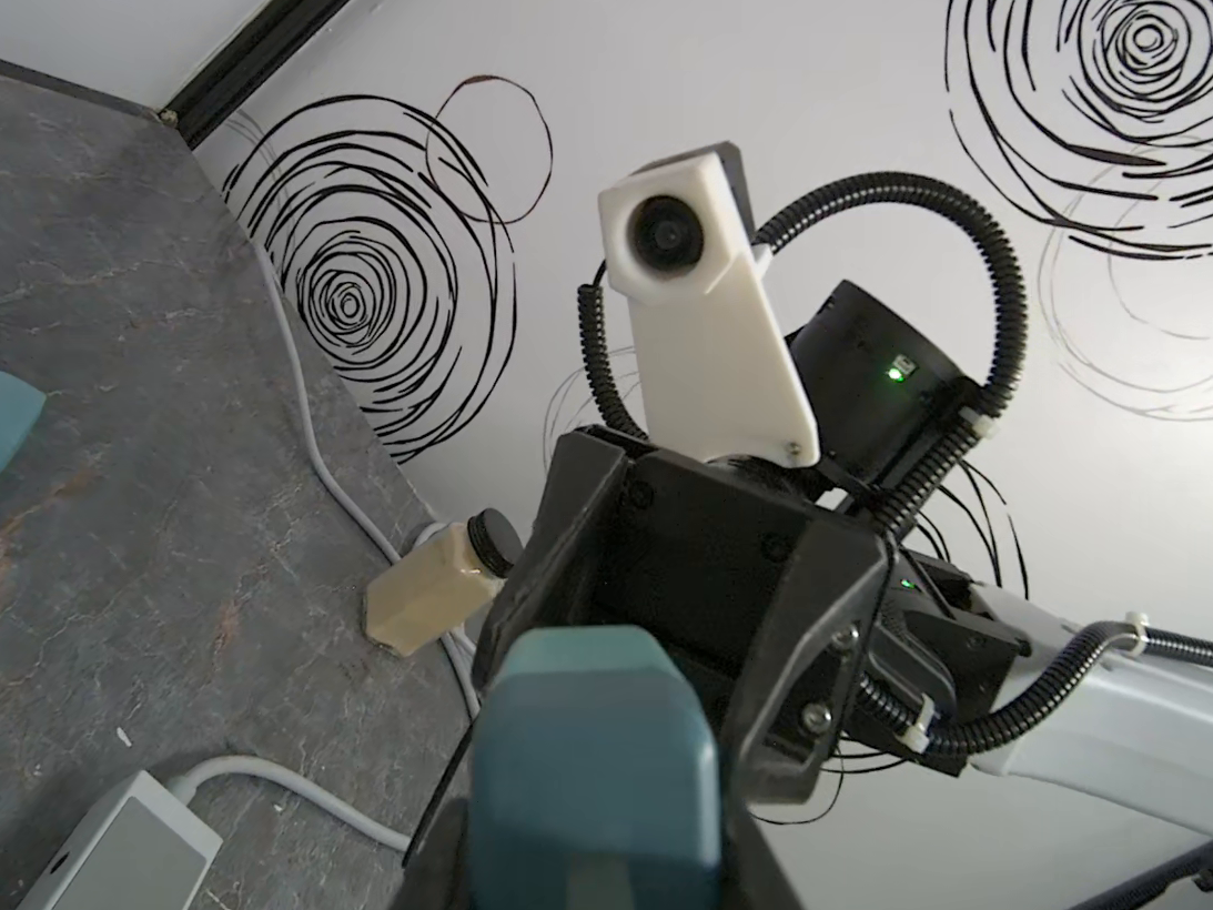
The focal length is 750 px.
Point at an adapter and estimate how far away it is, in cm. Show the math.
Location: (593, 809)
Endpoints: (463, 843), (722, 834)
Apparent size = √((722 - 463)² + (843 - 834)²) = 259 px
Actual size ≈ 2.5 cm
Distance = focal length · actual size / apparent size = 750 · 2.5 / 259 = 7.2 cm
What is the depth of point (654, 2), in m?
0.63
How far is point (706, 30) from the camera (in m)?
0.62
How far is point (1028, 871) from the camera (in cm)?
65.2
